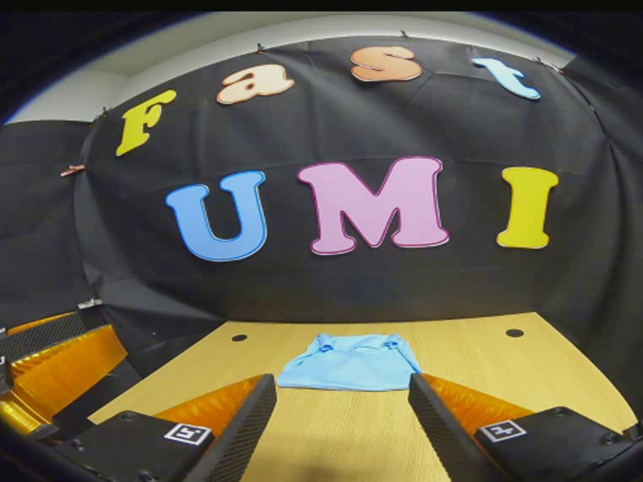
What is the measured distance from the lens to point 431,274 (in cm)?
69.8

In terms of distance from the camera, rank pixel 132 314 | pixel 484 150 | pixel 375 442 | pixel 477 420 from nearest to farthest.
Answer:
pixel 477 420
pixel 375 442
pixel 484 150
pixel 132 314

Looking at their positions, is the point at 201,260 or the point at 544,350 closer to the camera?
the point at 544,350

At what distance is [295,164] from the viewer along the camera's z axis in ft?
2.205

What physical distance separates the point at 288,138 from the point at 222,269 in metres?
0.513

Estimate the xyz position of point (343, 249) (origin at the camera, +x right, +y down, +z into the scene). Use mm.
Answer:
(61, 25, 725)

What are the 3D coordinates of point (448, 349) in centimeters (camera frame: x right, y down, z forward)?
(35.0, 32.4, 57.6)

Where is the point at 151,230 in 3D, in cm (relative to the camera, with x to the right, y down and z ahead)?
(-56.6, -7.3, 70.7)

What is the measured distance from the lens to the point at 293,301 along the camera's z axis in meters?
0.824

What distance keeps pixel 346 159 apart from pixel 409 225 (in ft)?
0.852

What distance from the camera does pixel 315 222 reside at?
717 mm

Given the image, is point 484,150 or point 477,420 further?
point 484,150

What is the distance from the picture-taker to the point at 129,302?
717 mm

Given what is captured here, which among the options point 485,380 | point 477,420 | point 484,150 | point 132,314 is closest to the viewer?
point 477,420

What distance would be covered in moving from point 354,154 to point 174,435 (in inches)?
26.86

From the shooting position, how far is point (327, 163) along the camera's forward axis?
65.1 cm

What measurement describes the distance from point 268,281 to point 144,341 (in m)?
0.647

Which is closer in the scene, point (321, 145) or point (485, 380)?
point (485, 380)

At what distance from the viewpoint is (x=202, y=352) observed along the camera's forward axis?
71.7cm

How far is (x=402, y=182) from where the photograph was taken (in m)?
0.628

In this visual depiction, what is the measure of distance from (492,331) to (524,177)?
555 millimetres

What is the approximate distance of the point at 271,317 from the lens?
86.8cm

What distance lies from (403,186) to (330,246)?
278 millimetres
